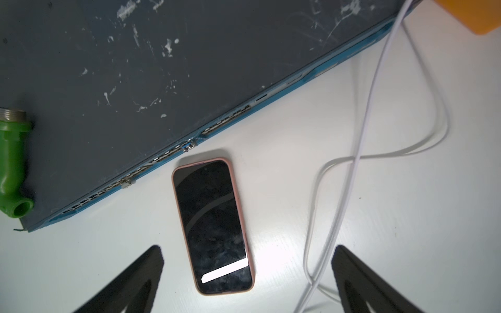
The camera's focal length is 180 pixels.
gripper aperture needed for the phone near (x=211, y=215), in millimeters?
75 mm

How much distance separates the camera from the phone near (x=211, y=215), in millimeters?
209 mm

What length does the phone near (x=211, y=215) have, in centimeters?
15.0 cm

